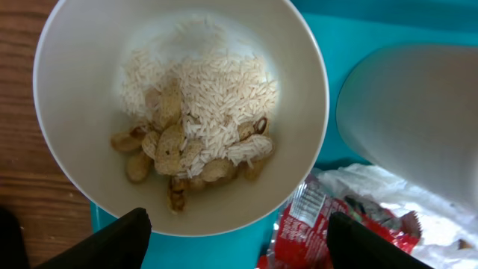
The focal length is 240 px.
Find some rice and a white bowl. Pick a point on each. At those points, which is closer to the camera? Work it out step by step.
Rice: pixel (228, 85), depth ≈ 13.5 cm
White bowl: pixel (92, 26), depth ≈ 10.2 cm
Depths: 10.2 < 13.5
Closer: white bowl
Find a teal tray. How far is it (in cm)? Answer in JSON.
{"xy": [355, 26], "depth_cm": 13.9}
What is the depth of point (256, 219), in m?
0.115
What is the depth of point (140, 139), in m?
0.136
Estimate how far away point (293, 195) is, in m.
0.155
